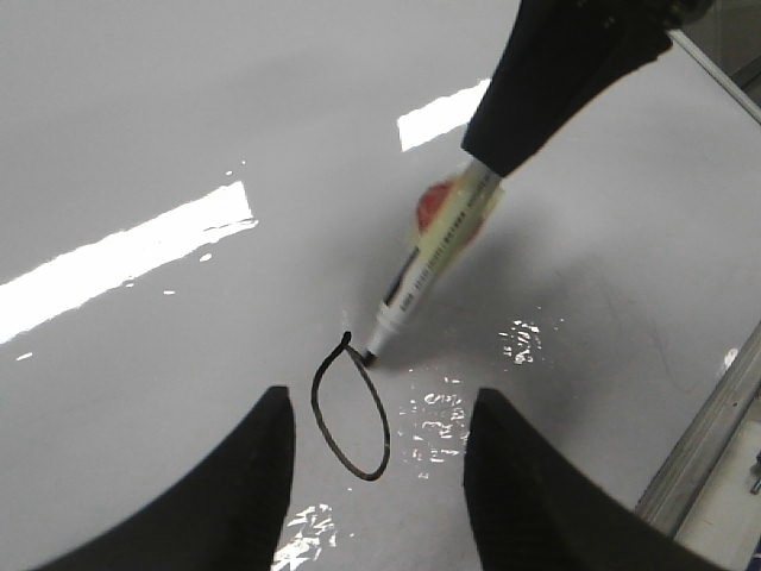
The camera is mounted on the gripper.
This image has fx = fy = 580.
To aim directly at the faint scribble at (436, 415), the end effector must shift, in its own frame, down.
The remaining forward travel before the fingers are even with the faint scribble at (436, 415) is 12.8 cm.
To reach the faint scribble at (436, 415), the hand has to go right.
